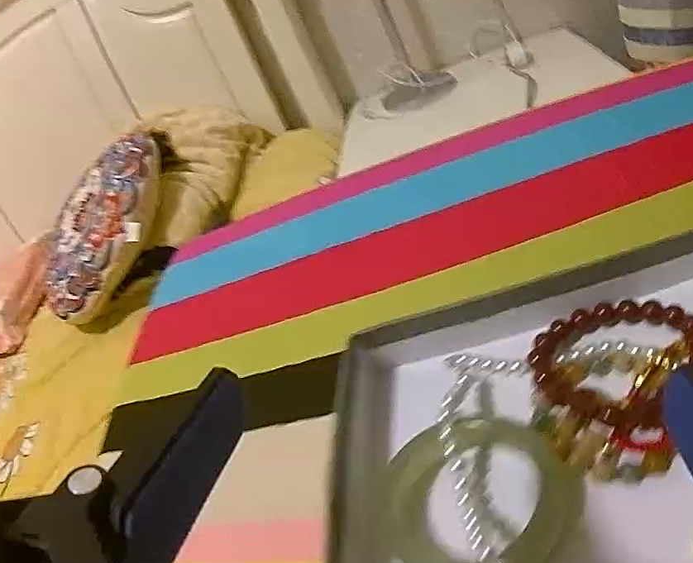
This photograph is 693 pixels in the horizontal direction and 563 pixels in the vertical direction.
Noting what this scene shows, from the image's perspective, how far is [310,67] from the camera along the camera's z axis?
3.309 ft

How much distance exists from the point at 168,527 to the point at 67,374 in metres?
0.90

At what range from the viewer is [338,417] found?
0.23 metres

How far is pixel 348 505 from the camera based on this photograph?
0.21m

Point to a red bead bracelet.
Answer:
(623, 348)

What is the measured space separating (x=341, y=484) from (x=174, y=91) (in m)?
1.08

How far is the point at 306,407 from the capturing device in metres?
0.29

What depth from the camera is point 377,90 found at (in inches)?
42.71

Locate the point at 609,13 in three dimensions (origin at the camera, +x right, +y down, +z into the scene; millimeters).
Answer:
(565, -596, 907)

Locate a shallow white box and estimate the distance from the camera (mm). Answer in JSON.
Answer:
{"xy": [366, 373], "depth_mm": 263}

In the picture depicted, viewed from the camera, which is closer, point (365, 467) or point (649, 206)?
point (365, 467)

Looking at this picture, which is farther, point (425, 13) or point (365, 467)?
point (425, 13)

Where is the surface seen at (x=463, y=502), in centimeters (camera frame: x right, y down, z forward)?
(4.4, 9.1, 19.1)

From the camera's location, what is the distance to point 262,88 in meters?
1.05

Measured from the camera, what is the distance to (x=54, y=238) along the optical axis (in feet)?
3.14

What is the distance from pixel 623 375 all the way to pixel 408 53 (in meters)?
0.98

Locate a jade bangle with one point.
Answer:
(482, 501)

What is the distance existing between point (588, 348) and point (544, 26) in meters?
0.99

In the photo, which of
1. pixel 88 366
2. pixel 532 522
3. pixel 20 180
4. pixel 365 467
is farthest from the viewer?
pixel 20 180

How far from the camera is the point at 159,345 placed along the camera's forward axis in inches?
16.38
